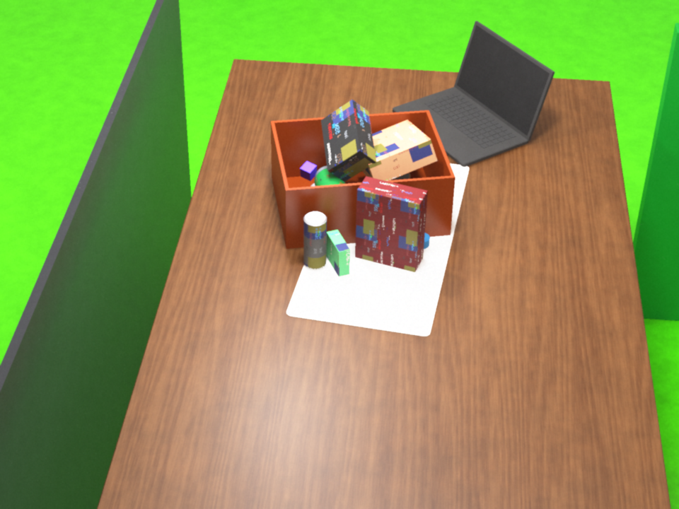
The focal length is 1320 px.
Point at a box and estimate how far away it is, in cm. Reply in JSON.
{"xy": [338, 253], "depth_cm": 302.6}
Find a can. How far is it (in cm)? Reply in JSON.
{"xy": [315, 240], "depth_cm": 302.9}
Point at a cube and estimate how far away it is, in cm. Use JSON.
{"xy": [308, 170], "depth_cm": 320.2}
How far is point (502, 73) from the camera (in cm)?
357.1
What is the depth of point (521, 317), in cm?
296.6
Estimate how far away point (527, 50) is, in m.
5.67
